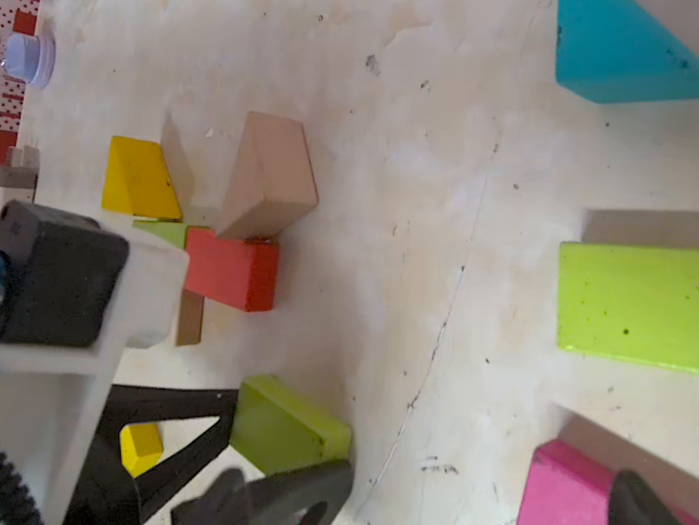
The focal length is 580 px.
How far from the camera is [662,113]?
0.528ft

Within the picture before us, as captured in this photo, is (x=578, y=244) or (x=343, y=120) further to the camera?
(x=343, y=120)

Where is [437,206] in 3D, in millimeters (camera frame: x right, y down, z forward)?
(35, -21, 222)

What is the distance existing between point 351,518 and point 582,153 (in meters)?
0.164

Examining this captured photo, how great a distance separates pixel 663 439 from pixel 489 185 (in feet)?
0.301

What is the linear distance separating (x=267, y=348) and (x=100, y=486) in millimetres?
98

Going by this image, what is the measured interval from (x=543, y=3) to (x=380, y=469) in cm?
17.5

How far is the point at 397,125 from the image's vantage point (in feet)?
0.776

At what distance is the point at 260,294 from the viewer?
286 mm

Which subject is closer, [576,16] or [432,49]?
[576,16]

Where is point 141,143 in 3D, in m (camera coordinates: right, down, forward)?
(-0.125, -0.070, 0.368)

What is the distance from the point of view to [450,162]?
8.57 inches

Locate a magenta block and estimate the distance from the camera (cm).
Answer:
(558, 516), 17.1 cm

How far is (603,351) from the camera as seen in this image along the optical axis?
0.530 ft

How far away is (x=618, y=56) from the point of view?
0.466ft

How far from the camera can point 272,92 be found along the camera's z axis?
297 mm

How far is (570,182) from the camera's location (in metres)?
0.183

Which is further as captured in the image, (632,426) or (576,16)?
(632,426)
